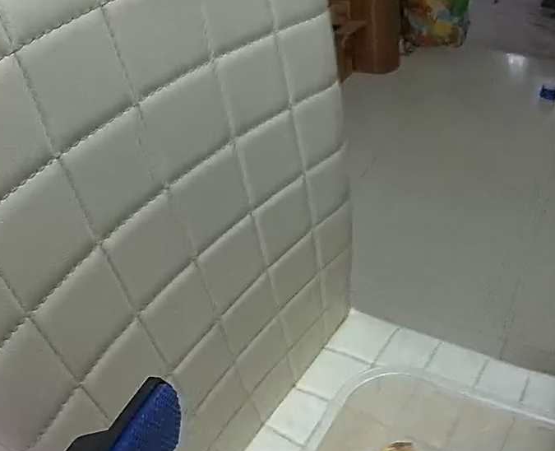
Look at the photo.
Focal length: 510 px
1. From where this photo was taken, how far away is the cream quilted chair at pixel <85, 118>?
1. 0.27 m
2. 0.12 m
1
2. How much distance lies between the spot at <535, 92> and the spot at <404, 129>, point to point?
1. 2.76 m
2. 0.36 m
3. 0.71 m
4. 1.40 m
3
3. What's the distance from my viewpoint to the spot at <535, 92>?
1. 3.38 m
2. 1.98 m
2
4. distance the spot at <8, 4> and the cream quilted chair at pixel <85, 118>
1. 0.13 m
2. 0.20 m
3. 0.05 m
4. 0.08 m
4
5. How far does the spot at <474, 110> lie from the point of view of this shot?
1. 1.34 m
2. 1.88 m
2
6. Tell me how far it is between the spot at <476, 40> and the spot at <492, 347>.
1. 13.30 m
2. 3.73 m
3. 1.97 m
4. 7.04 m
3
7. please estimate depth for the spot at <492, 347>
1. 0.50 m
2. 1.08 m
2
